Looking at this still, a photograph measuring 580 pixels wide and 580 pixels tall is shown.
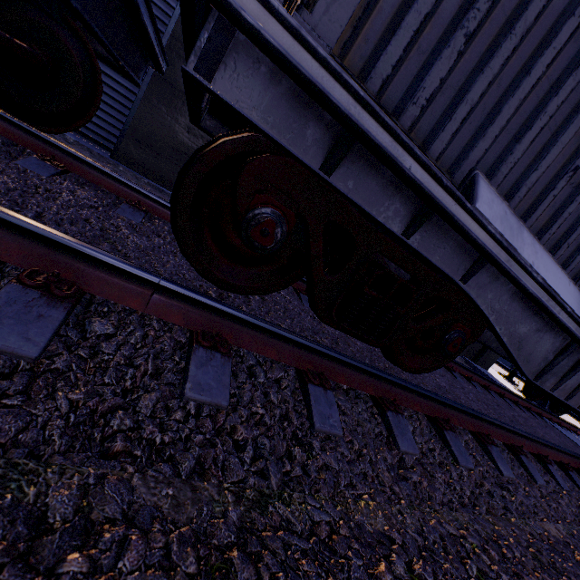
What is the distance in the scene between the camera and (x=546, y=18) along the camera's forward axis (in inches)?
65.5

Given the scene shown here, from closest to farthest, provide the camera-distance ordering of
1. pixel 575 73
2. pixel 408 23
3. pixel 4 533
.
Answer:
1. pixel 4 533
2. pixel 408 23
3. pixel 575 73

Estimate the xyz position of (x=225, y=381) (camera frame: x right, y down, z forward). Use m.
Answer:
(-0.33, 0.46, 1.46)

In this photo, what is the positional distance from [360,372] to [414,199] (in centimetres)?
130

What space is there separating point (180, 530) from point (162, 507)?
0.10 m

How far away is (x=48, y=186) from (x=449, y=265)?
3.17m

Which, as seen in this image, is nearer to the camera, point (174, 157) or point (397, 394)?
point (397, 394)

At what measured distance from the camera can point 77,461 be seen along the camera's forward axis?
2.94ft

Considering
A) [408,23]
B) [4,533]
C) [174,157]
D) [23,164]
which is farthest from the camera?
[174,157]

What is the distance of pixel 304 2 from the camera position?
1.26 metres

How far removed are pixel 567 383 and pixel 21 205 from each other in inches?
213

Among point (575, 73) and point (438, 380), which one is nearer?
point (575, 73)

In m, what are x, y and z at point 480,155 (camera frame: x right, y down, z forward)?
(1.23, -0.87, 1.88)

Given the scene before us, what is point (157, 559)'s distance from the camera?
0.79 m

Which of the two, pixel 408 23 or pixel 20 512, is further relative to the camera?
pixel 408 23

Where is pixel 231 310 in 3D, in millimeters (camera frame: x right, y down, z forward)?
(-339, 118, 1682)

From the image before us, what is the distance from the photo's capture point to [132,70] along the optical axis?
265 cm

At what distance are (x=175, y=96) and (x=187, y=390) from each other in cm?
563

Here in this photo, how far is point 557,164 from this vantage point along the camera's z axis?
213cm

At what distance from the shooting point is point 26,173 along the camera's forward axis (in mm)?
2307

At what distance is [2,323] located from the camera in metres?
1.03

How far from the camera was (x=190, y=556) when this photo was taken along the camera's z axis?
0.83m

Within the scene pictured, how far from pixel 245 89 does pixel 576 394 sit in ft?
16.1
